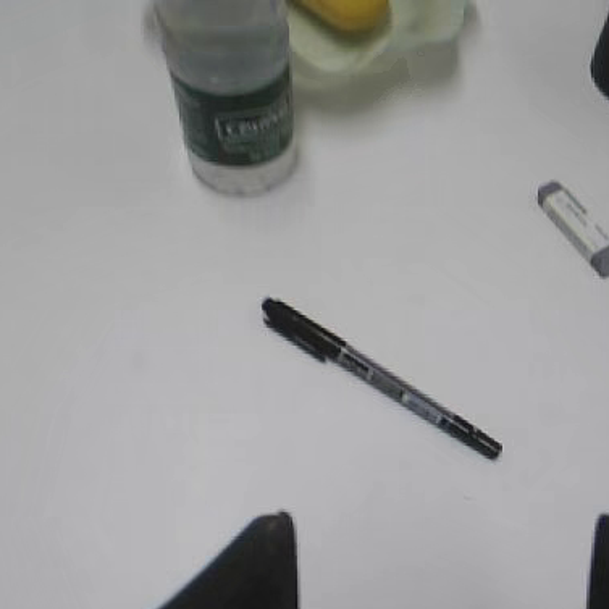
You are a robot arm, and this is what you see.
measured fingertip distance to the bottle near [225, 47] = 0.30 m
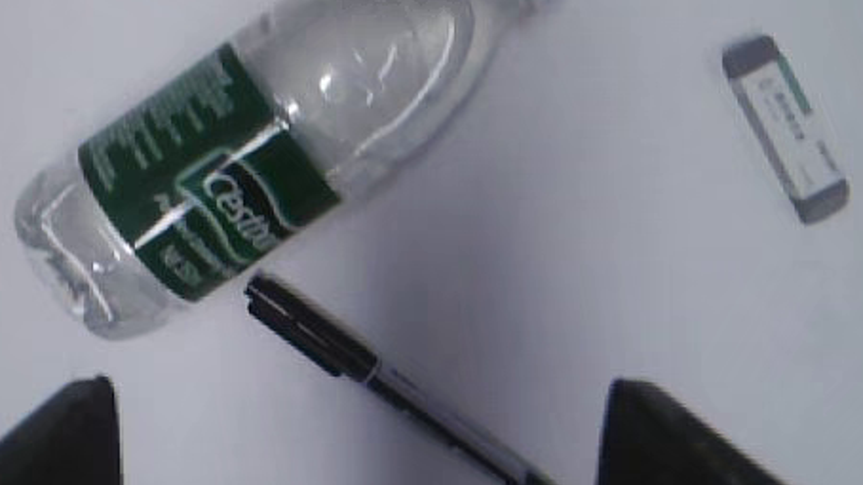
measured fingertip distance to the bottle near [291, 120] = 0.14 m
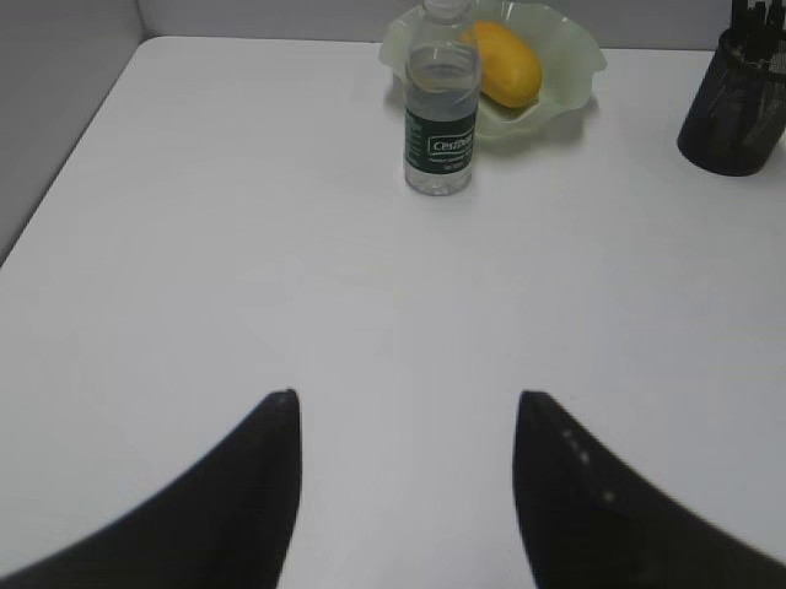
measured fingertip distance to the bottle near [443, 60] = 0.37 m
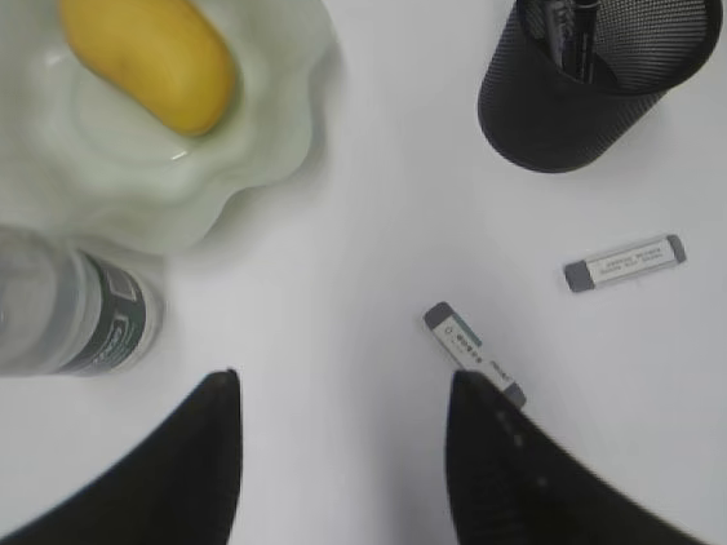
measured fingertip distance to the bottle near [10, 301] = 0.15 m
